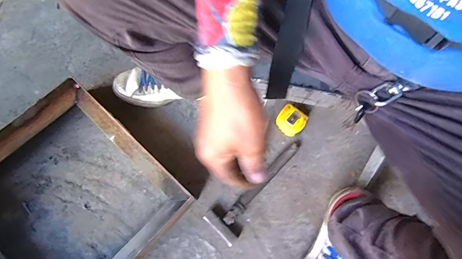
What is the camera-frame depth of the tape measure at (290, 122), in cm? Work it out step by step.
Edges: (302, 111), (284, 134)
True size across the view ~ 6.9 cm
Apparent size = sqrt((302 - 284)**2 + (134 - 111)**2) = 29 px
Focal length ~ 300 px
Depth = focal length * true size / apparent size = 300 * 6.9 / 29 = 71.4 cm
